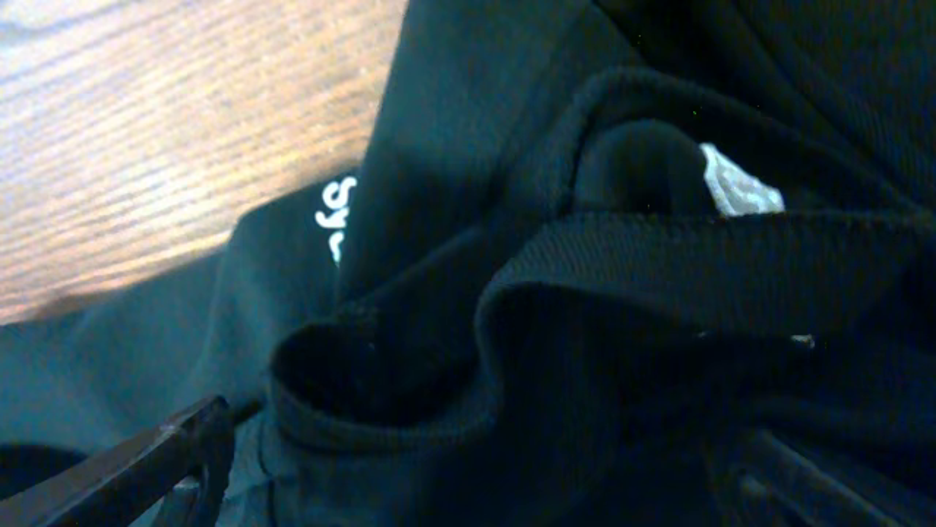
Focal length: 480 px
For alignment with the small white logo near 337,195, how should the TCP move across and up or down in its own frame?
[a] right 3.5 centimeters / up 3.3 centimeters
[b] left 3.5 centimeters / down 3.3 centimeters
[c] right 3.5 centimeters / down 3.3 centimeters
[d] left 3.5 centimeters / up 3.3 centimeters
[d]
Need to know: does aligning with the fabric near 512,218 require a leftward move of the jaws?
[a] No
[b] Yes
[a]
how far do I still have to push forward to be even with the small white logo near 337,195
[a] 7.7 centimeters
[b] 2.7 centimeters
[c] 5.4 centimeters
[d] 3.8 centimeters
[c]
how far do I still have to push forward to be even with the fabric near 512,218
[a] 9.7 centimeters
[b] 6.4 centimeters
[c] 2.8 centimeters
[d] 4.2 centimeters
[c]
